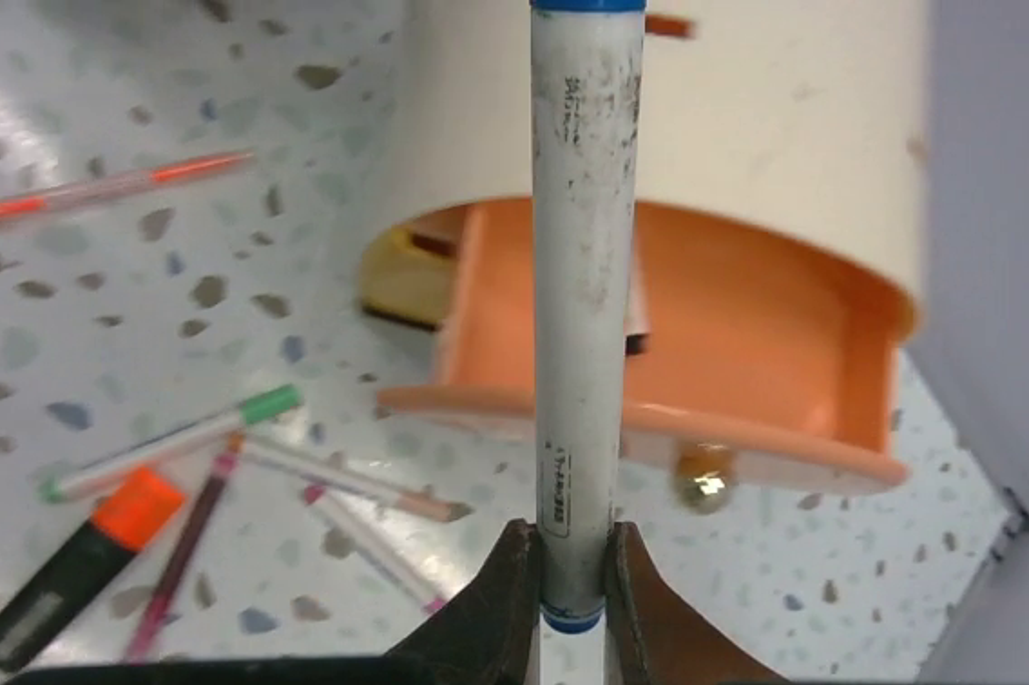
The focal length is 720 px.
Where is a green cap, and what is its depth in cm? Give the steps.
Position in the image: (265, 406)
Edge pixels: (242, 415), (298, 393)
Size in the image = √((298 − 242)² + (415 − 393)²) = 60 px
Actual size ≈ 3.0 cm
Depth = focal length × actual size ÷ size in the image = 720 × 3.0 ÷ 60 = 36.0 cm
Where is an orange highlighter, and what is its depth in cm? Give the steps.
Position in the image: (124, 524)
Edge pixels: (59, 551), (100, 592)
Size in the image = √((100 − 59)² + (592 − 551)²) = 58 px
Actual size ≈ 2.6 cm
Depth = focal length × actual size ÷ size in the image = 720 × 2.6 ÷ 58 = 32.3 cm
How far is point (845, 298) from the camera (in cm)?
31.6
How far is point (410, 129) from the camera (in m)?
0.245
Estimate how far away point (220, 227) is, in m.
0.373
